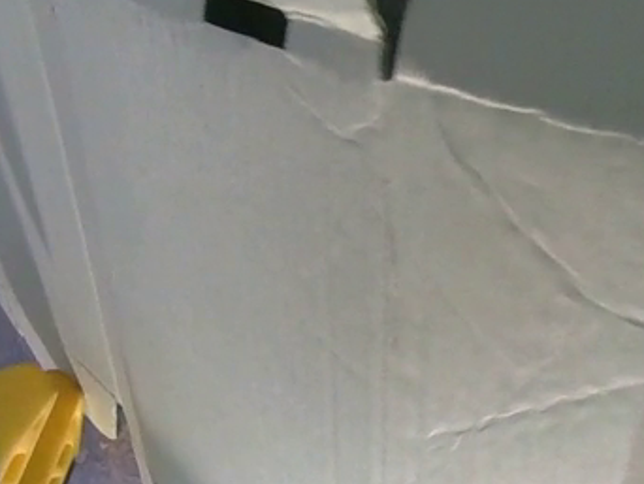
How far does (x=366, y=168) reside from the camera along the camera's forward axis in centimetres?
10.6

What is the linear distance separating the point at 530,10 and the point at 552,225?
2.4 cm

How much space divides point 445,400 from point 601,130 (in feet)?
0.16

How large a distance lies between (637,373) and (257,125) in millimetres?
71

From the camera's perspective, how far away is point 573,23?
75 millimetres

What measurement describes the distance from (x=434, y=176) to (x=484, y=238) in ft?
0.04

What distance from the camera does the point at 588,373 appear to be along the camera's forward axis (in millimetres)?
88

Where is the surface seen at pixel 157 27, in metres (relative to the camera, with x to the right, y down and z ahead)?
(-0.029, -0.038, 0.137)

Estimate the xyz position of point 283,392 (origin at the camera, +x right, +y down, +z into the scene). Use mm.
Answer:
(-8, 30, 148)

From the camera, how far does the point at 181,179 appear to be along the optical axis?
151 millimetres

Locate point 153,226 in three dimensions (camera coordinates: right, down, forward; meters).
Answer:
(-0.037, -0.003, 0.171)

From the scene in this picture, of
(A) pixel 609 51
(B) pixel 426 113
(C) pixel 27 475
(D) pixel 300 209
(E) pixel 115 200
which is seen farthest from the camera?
(C) pixel 27 475

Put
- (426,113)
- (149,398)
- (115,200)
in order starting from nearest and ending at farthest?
(426,113) → (115,200) → (149,398)

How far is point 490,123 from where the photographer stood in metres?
0.09

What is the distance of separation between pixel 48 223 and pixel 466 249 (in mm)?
173

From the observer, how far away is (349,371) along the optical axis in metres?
0.13

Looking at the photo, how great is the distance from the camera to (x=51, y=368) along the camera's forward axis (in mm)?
298

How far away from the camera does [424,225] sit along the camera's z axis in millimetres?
101

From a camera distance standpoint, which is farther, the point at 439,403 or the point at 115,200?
the point at 115,200

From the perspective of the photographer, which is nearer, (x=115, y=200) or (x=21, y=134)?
(x=115, y=200)

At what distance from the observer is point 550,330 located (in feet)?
0.29

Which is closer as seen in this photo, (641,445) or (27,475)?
(641,445)

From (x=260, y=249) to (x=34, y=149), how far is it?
4.47 inches
